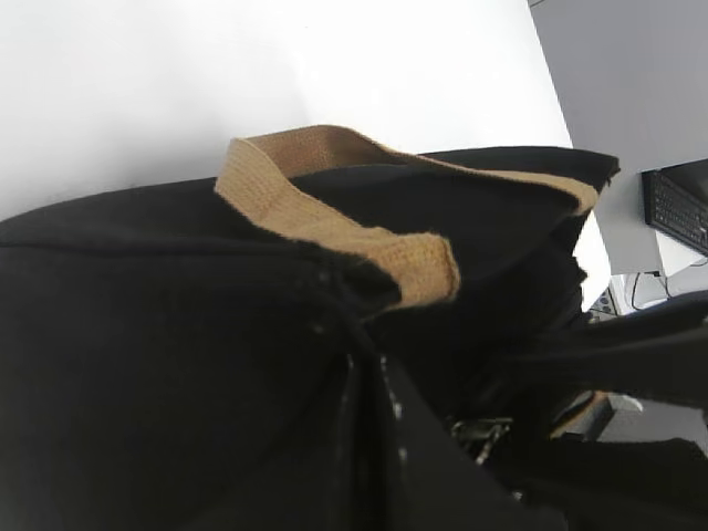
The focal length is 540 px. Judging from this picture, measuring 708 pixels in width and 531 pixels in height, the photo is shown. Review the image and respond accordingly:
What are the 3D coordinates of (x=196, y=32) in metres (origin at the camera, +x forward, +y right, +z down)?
(0.277, -0.081, -0.110)

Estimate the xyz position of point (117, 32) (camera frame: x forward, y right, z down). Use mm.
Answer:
(248, -108, -98)

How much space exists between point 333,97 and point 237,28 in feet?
0.250

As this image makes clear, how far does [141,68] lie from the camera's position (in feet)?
0.837

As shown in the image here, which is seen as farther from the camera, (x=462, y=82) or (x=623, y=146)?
(x=623, y=146)

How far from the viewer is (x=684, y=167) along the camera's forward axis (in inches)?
42.17

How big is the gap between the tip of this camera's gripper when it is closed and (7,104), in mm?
189

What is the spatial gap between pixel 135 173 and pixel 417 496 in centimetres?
22.1

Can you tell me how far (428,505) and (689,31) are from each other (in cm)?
90.0

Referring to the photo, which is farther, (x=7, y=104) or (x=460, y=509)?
(x=7, y=104)

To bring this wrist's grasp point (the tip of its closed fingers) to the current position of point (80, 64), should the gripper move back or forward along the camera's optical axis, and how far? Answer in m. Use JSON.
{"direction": "forward", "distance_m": 0.115}

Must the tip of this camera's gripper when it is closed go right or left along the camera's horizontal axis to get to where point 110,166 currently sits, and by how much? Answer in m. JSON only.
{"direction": "left", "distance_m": 0.111}

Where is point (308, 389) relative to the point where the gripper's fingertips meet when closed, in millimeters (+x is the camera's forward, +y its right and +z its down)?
(4, -13, 0)

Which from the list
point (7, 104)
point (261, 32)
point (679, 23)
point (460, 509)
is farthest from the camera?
point (679, 23)

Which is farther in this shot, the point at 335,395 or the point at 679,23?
the point at 679,23

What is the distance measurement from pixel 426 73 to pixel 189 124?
0.220 metres

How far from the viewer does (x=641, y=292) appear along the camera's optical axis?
1.458 meters

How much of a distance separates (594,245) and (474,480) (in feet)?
2.283

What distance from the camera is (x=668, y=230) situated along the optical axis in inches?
42.63

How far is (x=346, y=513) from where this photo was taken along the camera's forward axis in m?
0.065

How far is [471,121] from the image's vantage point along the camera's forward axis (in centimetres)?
46.6

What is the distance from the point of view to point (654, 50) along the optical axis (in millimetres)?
805

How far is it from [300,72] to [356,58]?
0.057 meters

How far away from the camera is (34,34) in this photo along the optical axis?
22.2 centimetres

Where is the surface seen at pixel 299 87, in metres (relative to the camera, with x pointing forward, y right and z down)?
(0.328, -0.035, -0.098)

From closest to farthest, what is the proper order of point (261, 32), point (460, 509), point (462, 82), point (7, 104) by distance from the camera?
point (460, 509) → point (7, 104) → point (261, 32) → point (462, 82)

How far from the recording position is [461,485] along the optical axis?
0.072m
